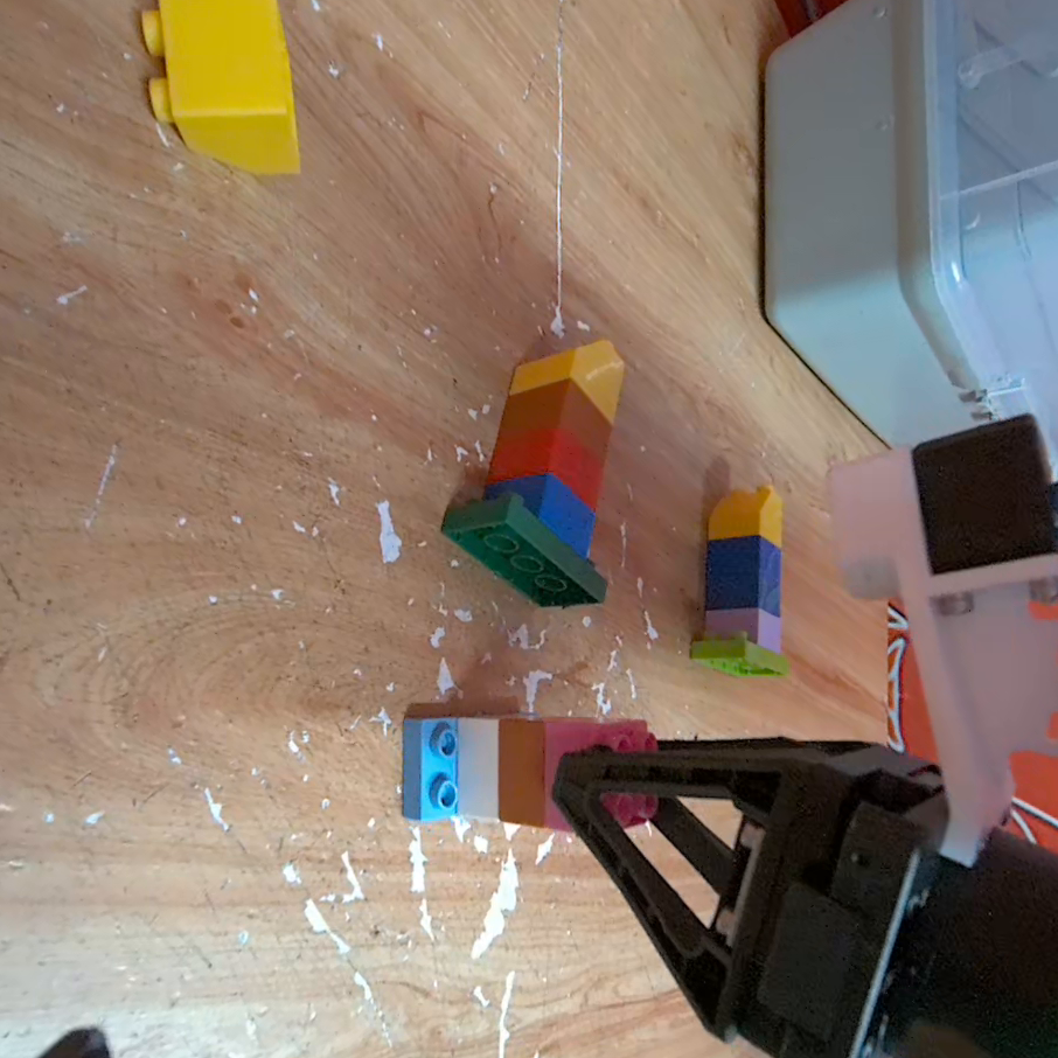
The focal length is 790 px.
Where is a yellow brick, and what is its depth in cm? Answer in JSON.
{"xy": [220, 33], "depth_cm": 20.0}
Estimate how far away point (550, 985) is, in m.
0.32
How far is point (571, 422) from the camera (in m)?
0.29
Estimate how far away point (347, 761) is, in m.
0.25
